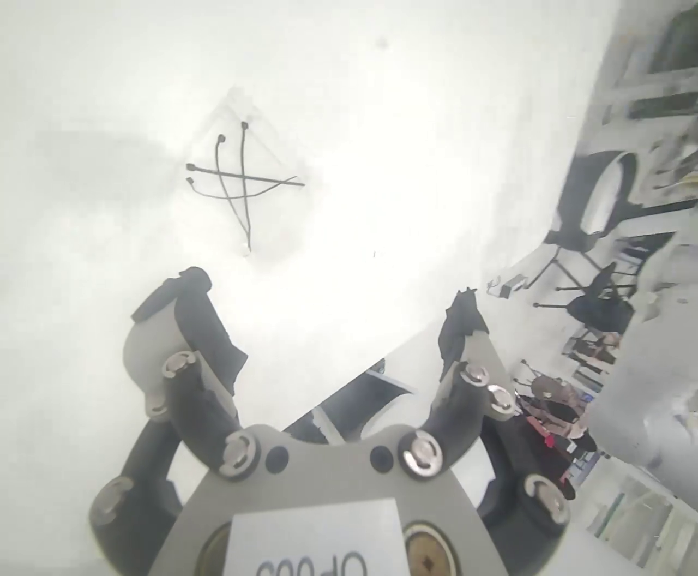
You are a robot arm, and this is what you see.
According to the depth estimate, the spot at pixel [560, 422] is 2.82 m from the camera.
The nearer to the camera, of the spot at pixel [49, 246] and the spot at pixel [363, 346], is the spot at pixel [49, 246].
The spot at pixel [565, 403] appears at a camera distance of 2.88 m.
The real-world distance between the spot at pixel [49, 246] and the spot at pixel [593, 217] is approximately 2.81 m.
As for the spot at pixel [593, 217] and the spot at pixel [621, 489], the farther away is the spot at pixel [621, 489].
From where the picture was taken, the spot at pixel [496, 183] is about 0.40 m away.
